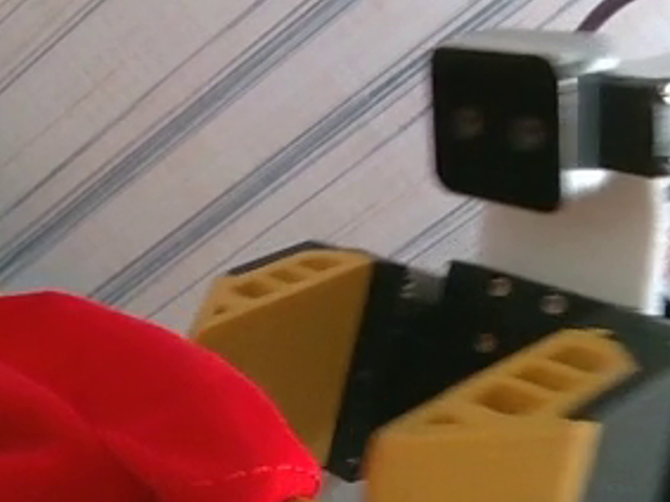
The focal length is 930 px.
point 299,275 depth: 243 millimetres
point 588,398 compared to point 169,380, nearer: point 169,380
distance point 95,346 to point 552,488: 94 millimetres
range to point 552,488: 167 millimetres
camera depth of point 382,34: 664 millimetres
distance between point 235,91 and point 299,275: 458 millimetres
